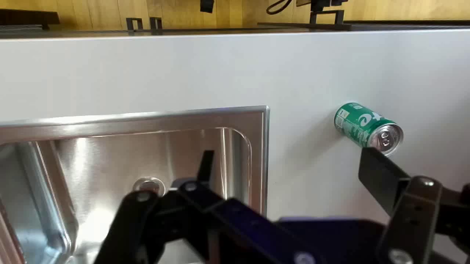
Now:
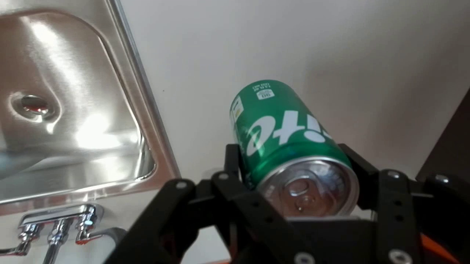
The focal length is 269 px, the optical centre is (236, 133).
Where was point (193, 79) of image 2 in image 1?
[298, 179]
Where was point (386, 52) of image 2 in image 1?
[433, 166]
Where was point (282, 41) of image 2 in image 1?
hidden
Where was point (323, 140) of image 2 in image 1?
moved
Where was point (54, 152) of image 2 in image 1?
hidden
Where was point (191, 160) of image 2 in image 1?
hidden
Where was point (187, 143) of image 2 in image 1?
hidden
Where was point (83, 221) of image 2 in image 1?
out of view
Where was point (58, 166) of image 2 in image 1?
hidden
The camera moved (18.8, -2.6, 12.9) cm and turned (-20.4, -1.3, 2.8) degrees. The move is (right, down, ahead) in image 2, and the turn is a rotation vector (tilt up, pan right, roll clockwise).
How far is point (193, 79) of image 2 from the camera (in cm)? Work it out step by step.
In image 1: (298, 179)
Lens distortion: small
With the camera's turn undone = (298, 179) rotated by (20.4, 1.3, -2.8) degrees = (305, 79)
Parallax in x = 305 - 193 = 112 px
Pixels from centre = 305 - 236 = 69 px
Depth = (focal length · move right - pixels from centre · move ahead) / parallax = (269 · 18.8 - 69 · 12.9) / 112 = (5057.2 - 890.1) / 112 = 4167.1 / 112 = 37.2 cm
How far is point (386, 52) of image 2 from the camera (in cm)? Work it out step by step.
In image 1: (433, 166)
Lens distortion: small
With the camera's turn undone = (433, 166) rotated by (20.4, 1.3, -2.8) degrees = (447, 58)
Parallax in x = 447 - 386 = 61 px
Pixels from centre = 447 - 236 = 211 px
Depth = (focal length · move right - pixels from centre · move ahead) / parallax = (269 · 18.8 - 211 · 12.9) / 61 = (5057.2 - 2721.9) / 61 = 2335.3 / 61 = 38.3 cm
